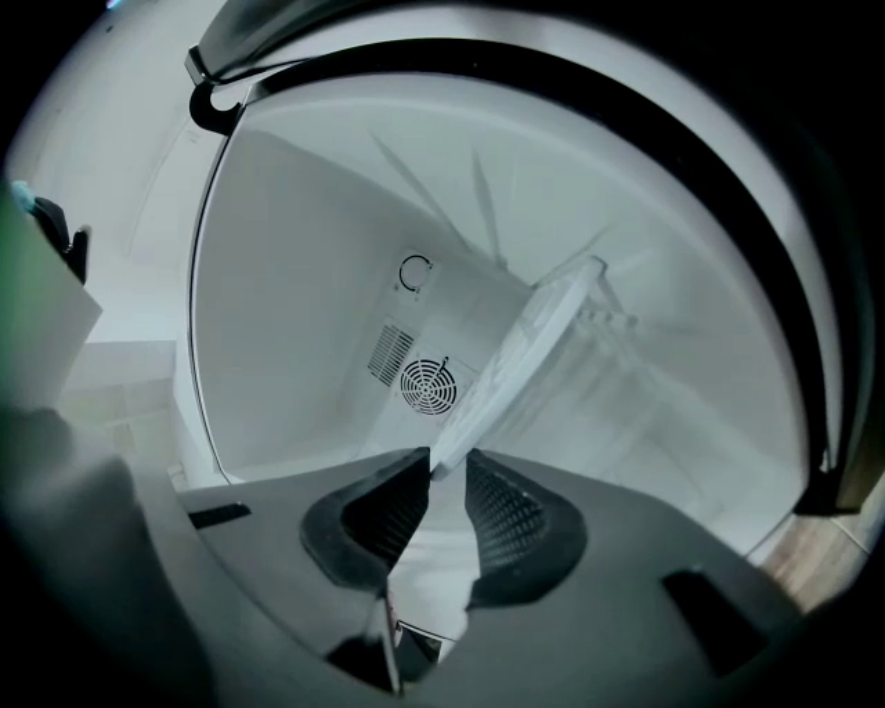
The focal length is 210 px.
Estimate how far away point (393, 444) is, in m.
0.33
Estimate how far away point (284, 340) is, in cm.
18.2
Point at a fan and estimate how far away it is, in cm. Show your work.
Location: (430, 387)
Edges: (426, 359), (430, 415)
Span in pixels = √((430 − 426)² + (415 − 359)²) = 56 px
Physical span ≈ 8.0 cm
Depth = focal length × physical span ÷ span in pixels = 210 × 8.0 ÷ 56 = 30.0 cm
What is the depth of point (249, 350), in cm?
15.0
